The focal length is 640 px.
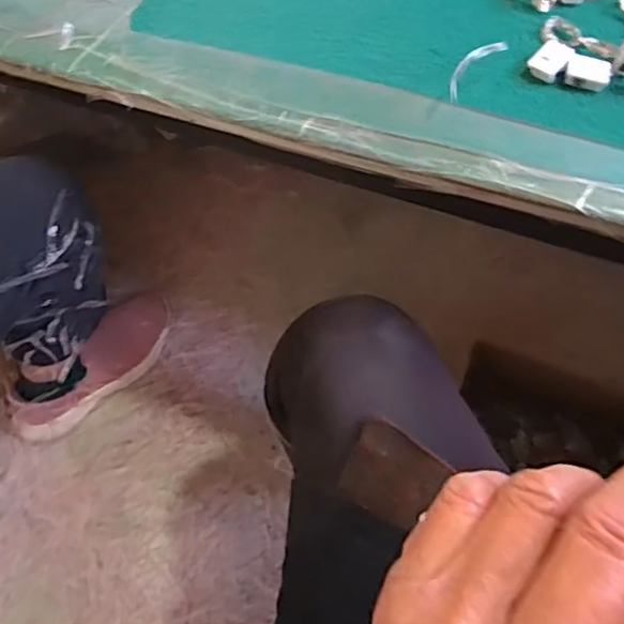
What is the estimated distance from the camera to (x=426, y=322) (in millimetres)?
1030

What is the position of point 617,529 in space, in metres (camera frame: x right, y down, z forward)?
(0.072, 0.049, 0.164)

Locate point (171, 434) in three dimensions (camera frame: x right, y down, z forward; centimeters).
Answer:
(-19.5, 15.8, 96.1)

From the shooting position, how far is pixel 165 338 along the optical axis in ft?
3.272

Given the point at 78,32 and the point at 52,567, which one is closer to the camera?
the point at 78,32

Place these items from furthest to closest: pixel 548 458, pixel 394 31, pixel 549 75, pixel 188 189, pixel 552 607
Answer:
pixel 188 189 > pixel 548 458 > pixel 394 31 > pixel 549 75 > pixel 552 607

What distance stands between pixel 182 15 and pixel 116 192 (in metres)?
0.621

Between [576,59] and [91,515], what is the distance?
2.659 ft

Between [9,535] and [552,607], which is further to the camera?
[9,535]

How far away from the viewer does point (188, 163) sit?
1.048 metres

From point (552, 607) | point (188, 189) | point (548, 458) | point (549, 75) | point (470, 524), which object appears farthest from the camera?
point (188, 189)

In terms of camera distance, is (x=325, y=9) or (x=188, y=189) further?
(x=188, y=189)

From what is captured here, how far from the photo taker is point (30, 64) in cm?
48.9

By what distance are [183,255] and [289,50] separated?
579 mm

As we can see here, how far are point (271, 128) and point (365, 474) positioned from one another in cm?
24.1

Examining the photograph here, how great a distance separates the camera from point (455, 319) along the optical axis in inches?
39.84

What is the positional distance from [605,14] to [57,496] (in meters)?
0.878

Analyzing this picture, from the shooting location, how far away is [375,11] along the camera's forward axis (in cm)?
47.2

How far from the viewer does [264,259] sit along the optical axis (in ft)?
3.218

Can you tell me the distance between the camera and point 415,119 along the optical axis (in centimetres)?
43.2

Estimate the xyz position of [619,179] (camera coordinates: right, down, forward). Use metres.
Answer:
(0.203, -0.089, 0.407)

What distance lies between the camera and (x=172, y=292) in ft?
3.312

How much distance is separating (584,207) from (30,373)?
2.161ft
